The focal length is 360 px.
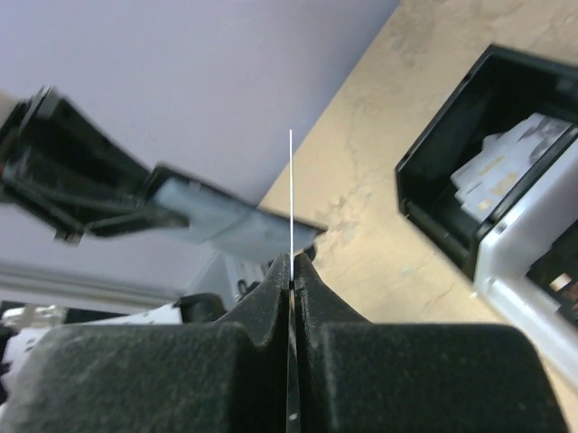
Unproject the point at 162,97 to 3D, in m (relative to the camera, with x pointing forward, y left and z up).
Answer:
(0.569, 0.215, 0.199)

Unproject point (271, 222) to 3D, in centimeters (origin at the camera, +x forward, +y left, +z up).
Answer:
(30.1, 2.0, -0.1)

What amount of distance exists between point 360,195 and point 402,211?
119 millimetres

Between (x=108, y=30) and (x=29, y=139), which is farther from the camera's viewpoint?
(x=108, y=30)

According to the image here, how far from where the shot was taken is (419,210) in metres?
0.37

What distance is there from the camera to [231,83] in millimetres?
588

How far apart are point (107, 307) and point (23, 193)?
619mm

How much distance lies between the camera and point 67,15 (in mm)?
462

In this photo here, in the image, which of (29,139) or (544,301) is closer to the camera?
(29,139)

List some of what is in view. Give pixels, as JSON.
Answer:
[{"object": "single card", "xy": [291, 180]}]

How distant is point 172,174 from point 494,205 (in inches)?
11.57

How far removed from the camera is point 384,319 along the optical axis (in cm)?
41.9

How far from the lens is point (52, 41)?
0.47 m

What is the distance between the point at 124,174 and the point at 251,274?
0.42 m

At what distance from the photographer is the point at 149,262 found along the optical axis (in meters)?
0.78

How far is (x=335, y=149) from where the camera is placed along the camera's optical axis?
57.8 cm

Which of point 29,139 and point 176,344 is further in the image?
point 29,139

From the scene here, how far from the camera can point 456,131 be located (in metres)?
0.35
